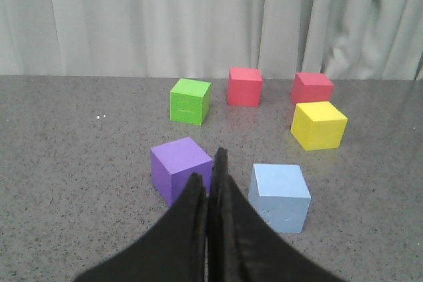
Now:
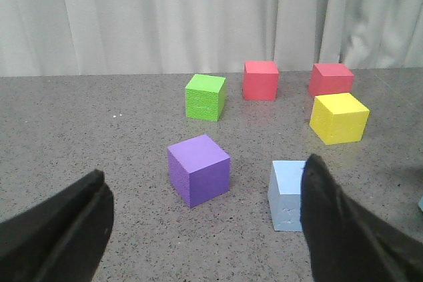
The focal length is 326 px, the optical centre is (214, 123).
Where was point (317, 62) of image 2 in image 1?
[299, 71]
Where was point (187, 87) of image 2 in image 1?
[172, 91]
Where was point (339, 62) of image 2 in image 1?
[321, 72]
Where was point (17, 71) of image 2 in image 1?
[0, 69]
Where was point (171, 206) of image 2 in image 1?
[153, 206]
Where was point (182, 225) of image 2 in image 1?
hidden
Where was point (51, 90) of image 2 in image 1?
[34, 89]
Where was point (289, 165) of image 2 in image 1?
[269, 168]
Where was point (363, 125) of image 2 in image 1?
[341, 133]
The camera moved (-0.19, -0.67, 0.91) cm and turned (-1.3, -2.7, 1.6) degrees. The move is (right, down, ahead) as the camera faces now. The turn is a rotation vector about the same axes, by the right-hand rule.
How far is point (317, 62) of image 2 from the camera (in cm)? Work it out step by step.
Match in image 1: (299, 71)
Lens distortion: small
Without the rotation = (299, 71) rotated by (1.3, 2.7, -1.6) degrees = (314, 60)
Parallax in x = 314 − 317 = -3 px, too small to triangulate
Depth by eye ≈ 78.2 cm
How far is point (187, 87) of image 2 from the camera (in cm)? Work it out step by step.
Match in image 1: (172, 91)
Lens distortion: small
Without the rotation = (172, 91) rotated by (1.3, 2.7, -1.6) degrees = (186, 85)
Parallax in y = 85 − 87 = -2 px, too small to triangulate
Depth by eye ≈ 56.4 cm
